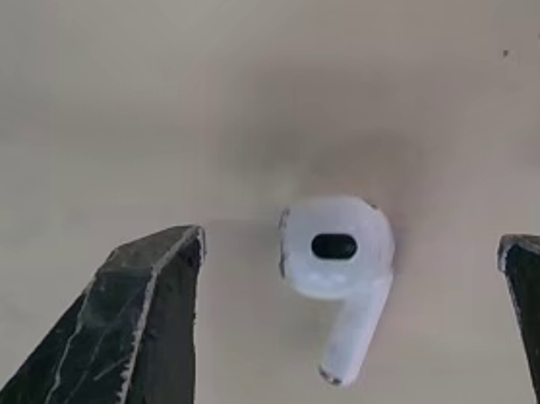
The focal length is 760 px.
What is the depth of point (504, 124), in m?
0.11
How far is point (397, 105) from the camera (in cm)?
10.5
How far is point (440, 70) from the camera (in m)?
0.10
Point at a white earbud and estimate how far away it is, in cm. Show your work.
Pixel: (337, 246)
Edges: (337, 196), (337, 385)
Size in the image = 385 - 196 = 189 px
Actual size: about 2.9 cm
Distance = focal length * actual size / size in the image = 760 * 2.9 / 189 = 11.7 cm
